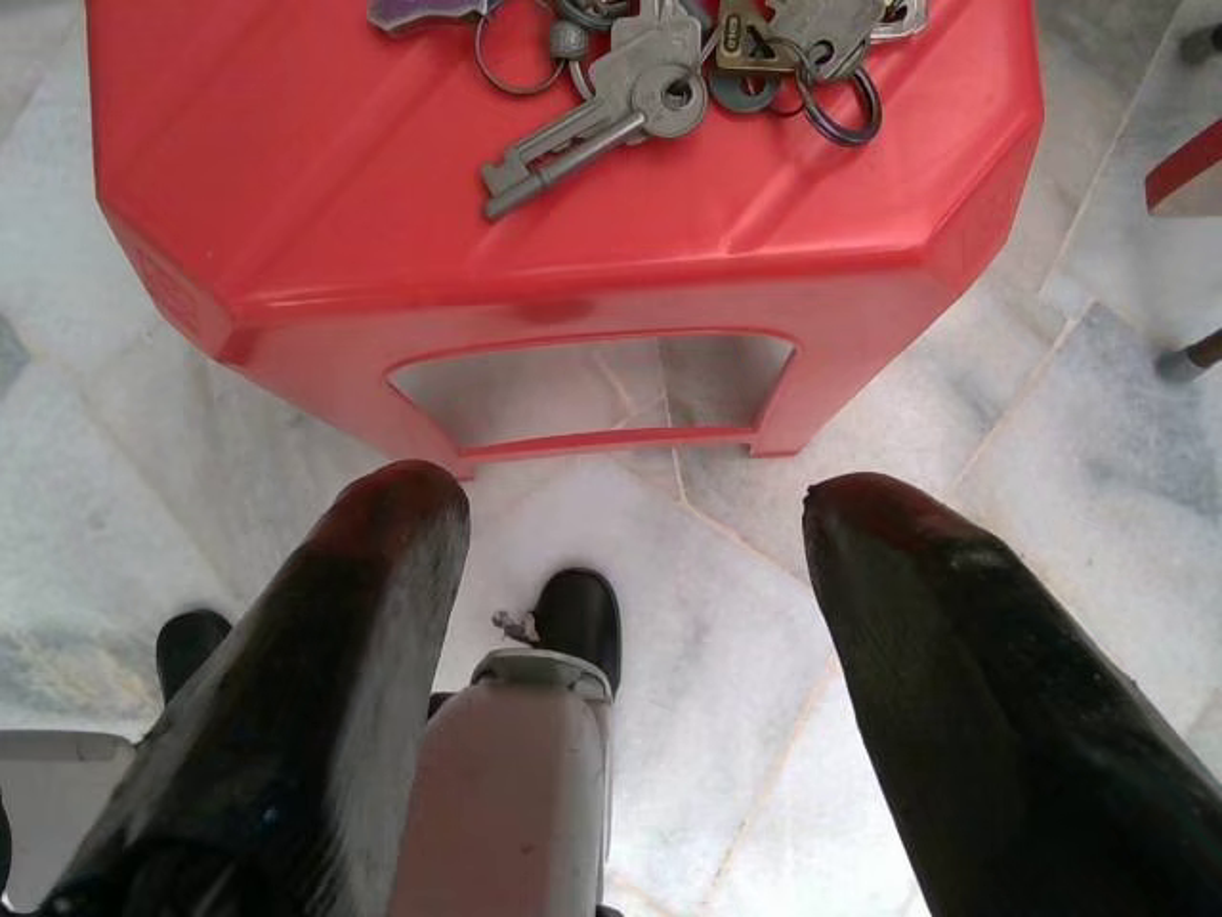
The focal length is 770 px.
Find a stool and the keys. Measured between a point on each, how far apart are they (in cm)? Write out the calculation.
Stool: at (287, 172), depth ≈ 20.8 cm
Keys: at (657, 56), depth ≈ 19.2 cm
Gap in the image plane ≈ 10.2 cm
Depth gap = 20.8 − 19.2 = 1.6 cm
Straight-line distance = √(gap in the image plane² + depth gap²) = √(10.2² + 1.6²) = 10.3 cm
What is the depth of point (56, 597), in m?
0.654
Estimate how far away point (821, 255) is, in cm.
19.8
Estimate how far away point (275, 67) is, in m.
0.208
